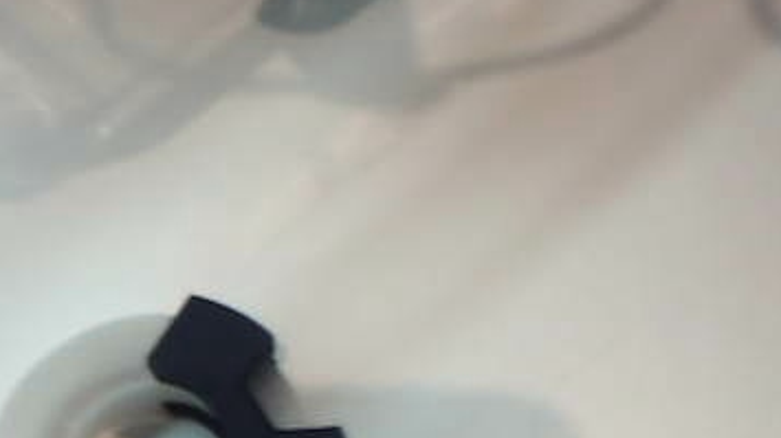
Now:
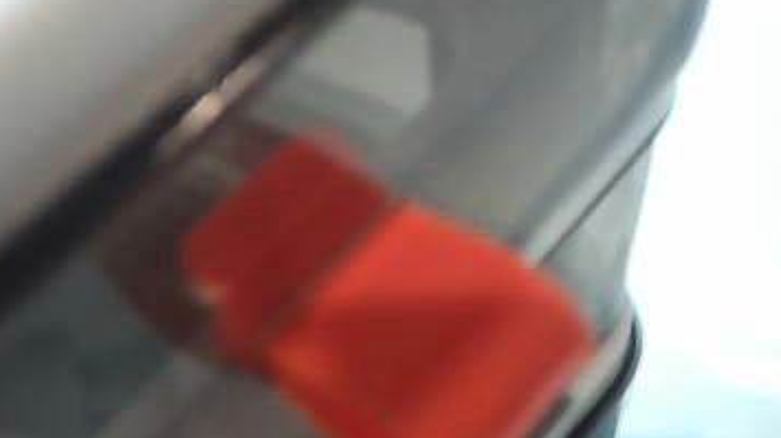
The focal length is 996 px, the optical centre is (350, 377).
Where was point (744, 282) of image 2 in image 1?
out of view
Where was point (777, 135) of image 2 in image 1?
out of view
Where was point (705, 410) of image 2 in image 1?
out of view
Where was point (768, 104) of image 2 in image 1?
out of view
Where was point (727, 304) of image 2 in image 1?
out of view
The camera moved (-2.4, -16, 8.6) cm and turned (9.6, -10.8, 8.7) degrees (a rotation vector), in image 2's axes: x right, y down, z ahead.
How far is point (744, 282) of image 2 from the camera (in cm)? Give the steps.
Match in image 1: out of view, so can't triangulate
Depth: about 21.2 cm
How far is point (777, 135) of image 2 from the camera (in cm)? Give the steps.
Match in image 1: out of view, so can't triangulate
Depth: about 23.2 cm
